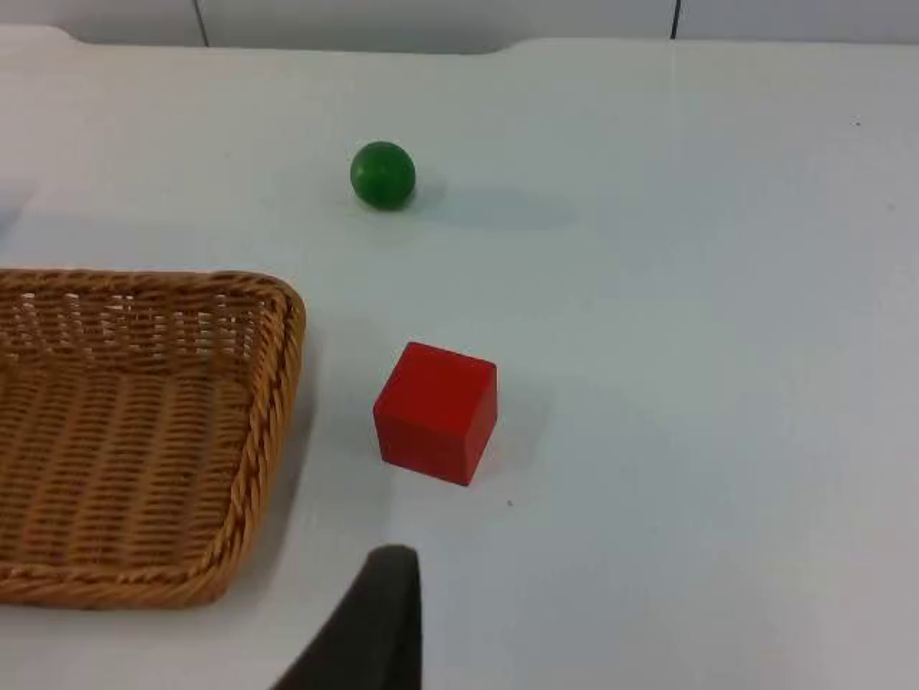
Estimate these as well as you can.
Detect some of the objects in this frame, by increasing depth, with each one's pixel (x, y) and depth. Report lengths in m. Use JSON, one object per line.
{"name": "red cube", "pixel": [435, 414], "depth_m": 0.427}
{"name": "brown wicker basket", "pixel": [144, 417], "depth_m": 0.475}
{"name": "green ball", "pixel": [382, 174], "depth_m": 0.576}

